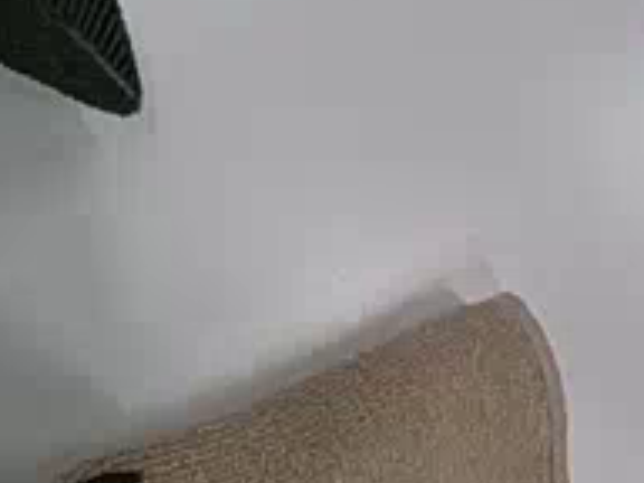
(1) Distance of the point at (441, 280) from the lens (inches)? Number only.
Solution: 10.8
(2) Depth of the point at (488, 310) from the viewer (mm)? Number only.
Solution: 281
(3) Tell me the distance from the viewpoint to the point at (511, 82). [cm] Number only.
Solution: 30.5
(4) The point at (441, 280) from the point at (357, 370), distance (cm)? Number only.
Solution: 5.4
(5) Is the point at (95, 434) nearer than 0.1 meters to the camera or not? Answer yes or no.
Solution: no
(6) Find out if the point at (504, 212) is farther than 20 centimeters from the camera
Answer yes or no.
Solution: yes
